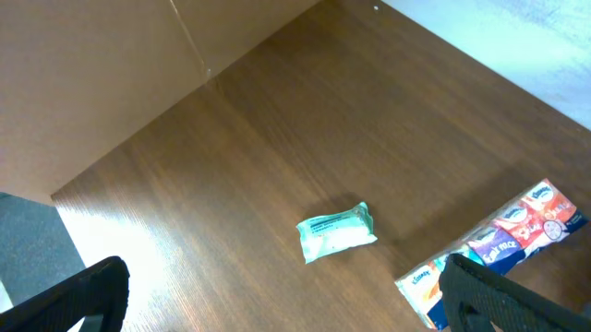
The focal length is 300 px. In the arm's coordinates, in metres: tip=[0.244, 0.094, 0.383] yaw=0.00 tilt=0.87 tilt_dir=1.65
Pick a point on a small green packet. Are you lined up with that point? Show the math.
Small green packet: pixel (337, 231)
Going straight down, the gripper lands at: (317, 292)
Error right in the image ~ 0.032 m
Error up in the image ~ 0.084 m
Image right, in the arm's axes = (cos(yaw), sin(yaw)) = (cos(0.00), sin(0.00)) = (1.000, 0.000)
Image up, in the arm's axes = (-sin(yaw), cos(yaw)) = (0.000, 1.000)
Move = error right * image right + error up * image up = 0.032 * (1.000, 0.000) + 0.084 * (0.000, 1.000) = (0.032, 0.084) m
Target = tip + move = (0.244, 0.094) + (0.032, 0.084) = (0.276, 0.178) m
Length of the move = sqrt(0.032**2 + 0.084**2) = 0.090 m
Lined up (within 0.02 m)? 0.090 >= 0.02, so no
